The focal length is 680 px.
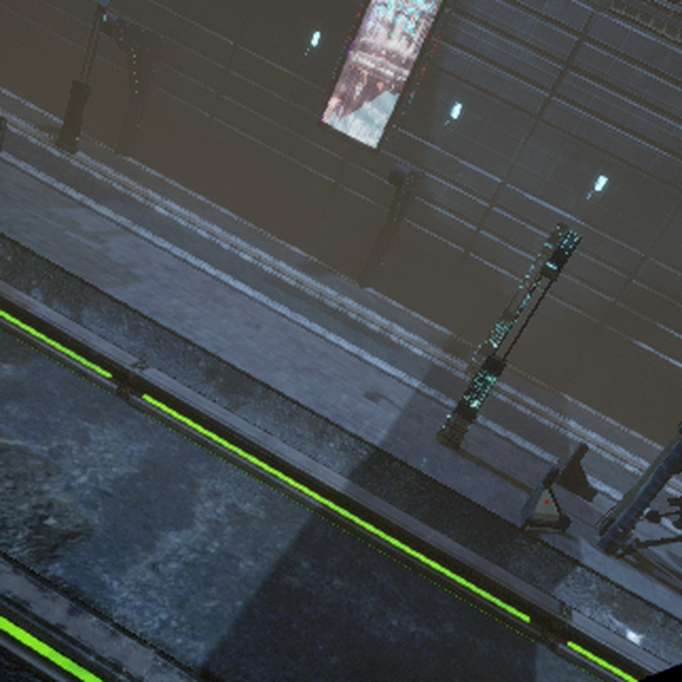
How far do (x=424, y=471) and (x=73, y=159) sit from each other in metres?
19.0

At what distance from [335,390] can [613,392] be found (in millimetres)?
15517

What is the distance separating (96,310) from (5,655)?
986 centimetres

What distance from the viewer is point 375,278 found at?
1150 inches

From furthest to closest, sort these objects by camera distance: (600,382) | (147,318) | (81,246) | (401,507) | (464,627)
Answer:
(600,382)
(81,246)
(147,318)
(401,507)
(464,627)

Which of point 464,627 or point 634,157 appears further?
point 634,157

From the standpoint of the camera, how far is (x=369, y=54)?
28.2 meters

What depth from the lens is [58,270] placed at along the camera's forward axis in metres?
16.4

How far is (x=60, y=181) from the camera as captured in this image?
905 inches

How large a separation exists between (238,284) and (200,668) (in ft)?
46.9

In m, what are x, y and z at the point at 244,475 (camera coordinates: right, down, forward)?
(-1.98, 2.81, 13.56)

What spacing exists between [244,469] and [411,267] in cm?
1708

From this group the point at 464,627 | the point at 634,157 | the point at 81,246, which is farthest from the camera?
the point at 634,157

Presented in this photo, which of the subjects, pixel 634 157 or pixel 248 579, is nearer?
pixel 248 579

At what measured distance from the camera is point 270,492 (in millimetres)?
13393

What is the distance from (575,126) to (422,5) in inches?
278

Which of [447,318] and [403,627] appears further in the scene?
[447,318]

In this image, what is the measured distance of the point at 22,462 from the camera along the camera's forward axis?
10865 mm

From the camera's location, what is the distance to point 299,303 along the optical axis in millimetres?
22582

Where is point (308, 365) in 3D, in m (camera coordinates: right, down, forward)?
(-0.87, 0.75, 17.77)

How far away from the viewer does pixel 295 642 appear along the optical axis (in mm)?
9760

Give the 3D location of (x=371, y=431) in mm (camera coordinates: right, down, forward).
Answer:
(705, 2185, 15696)

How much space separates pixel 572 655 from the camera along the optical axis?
12.5 metres
